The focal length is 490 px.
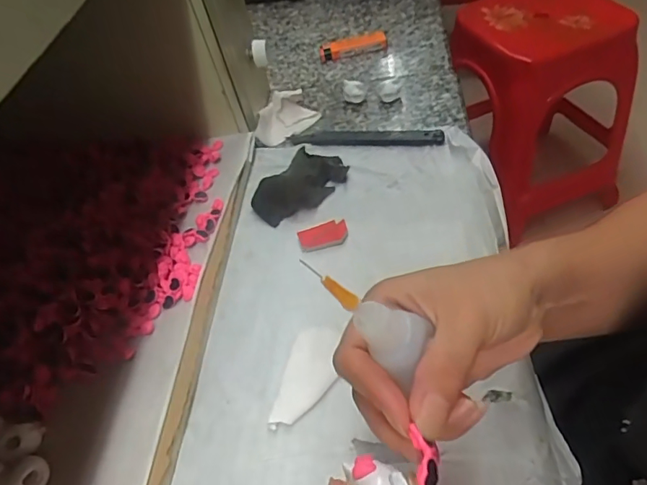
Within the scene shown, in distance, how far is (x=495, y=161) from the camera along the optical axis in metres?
1.117

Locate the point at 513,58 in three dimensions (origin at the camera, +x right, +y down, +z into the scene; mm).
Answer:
(406, -393, 1043)

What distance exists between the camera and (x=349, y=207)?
0.410m

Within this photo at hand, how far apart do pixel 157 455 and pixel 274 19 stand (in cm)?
59.4

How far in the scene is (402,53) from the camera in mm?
582

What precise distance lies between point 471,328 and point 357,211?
0.224 meters

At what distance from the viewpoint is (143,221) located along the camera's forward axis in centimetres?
40.4

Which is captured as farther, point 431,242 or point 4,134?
point 4,134

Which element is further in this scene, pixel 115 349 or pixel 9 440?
pixel 115 349

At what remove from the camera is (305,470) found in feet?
0.918

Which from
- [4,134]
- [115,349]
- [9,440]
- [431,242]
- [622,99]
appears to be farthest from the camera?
[622,99]

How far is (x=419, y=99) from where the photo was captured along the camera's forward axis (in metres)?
0.509

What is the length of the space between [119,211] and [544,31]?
103.7 centimetres

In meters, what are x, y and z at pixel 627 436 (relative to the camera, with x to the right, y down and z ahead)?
(0.154, 0.098, 0.248)

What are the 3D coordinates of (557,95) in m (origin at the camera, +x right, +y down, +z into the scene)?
(0.515, -0.323, 1.075)

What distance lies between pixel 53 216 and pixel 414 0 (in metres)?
0.549

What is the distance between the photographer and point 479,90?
4.853 ft

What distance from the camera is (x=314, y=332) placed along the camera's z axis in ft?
1.077

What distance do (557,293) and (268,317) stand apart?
19.1cm

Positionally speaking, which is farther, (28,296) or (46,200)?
(46,200)

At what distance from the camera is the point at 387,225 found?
39.4cm

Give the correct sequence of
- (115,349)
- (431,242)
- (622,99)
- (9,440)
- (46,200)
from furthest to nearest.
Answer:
(622,99) > (46,200) > (431,242) > (115,349) > (9,440)

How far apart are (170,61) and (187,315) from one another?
0.283m
